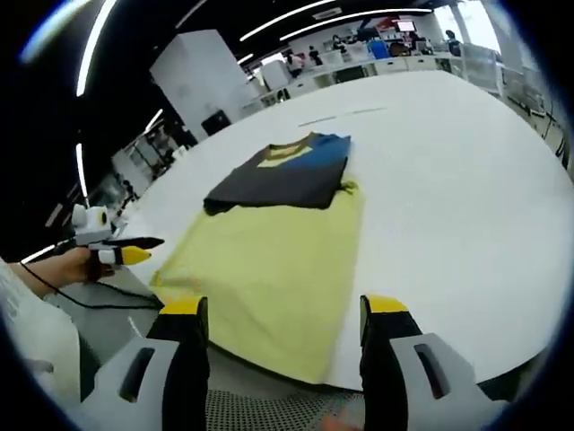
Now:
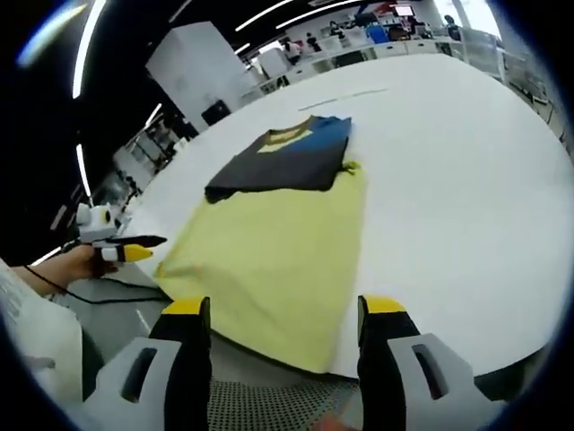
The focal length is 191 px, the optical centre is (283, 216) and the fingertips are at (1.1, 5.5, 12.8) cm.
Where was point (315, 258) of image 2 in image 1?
[312, 274]
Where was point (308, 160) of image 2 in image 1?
[307, 177]
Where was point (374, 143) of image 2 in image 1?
[372, 162]
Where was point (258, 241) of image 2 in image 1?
[257, 256]
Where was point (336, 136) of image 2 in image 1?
[336, 154]
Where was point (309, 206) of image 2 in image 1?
[307, 223]
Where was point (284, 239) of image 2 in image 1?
[282, 255]
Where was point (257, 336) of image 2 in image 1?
[254, 348]
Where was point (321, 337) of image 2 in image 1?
[317, 349]
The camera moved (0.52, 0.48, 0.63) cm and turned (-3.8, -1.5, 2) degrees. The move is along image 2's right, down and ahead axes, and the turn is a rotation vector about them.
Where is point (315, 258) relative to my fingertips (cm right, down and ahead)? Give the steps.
Same point in image 1: (312, 274)
Lens distortion: small
Without the rotation = (312, 274) rotated by (3.8, 1.5, -2) degrees = (318, 260)
Disparity in x = 318 − 315 = 3 px, too small to triangulate
Estimated depth ≈ 18.2 cm
Right of the camera = (x − centre x) × depth / focal length = (315 − 283) × 18.2 / 191 = 3.0 cm
Down from the camera = (y − centre y) × depth / focal length = (258 − 216) × 18.2 / 191 = 4.0 cm
Offset = (right, down, depth) − fingertips = (3.0, 4.0, 18.2) − (1.1, 5.5, 12.8) = (1.9, -1.5, 5.4) cm
Between the fingers? no
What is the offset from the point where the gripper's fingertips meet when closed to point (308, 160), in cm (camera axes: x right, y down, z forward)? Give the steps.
Same point in image 1: (307, 177)
Lens distortion: small
Without the rotation = (307, 177) rotated by (3.8, 1.5, -2) degrees = (311, 163)
Disparity in x = 311 − 308 = 3 px, too small to triangulate
Estimated depth ≈ 28.6 cm
Right of the camera ≈ 3.8 cm
Down from the camera ≈ -8.7 cm
Offset = (right, down, depth) − fingertips = (3.8, -8.7, 28.6) − (1.1, 5.5, 12.8) = (2.7, -14.2, 15.8) cm
Between the fingers? no
